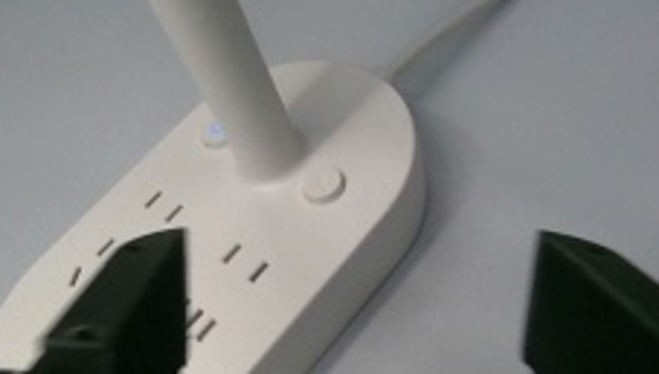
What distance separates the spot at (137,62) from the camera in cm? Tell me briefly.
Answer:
About 33.4 cm from the camera.
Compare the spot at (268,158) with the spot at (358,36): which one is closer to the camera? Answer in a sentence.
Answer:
The spot at (268,158) is nearer.
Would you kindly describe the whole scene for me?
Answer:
A white base with rounded ends sits on a smooth grey surface, with a pale cord running away behind it. A white post rises from the base between two round buttons, one of which has a bluish light, and pairs of dark slots line the top. Two dark gripper fingers reach in from the bottom of the view.
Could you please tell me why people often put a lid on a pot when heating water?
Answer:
A lid traps heat, so the water boils faster.
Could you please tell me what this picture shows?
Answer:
It shows a white device with outlet-like slots, two round buttons and an upright post, resting on a plain grey surface between two dark gripper fingers.
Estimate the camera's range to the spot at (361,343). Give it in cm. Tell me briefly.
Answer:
Somewhere near 20.6 cm.
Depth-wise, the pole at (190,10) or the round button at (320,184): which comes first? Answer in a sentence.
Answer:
The pole is the nearer one.
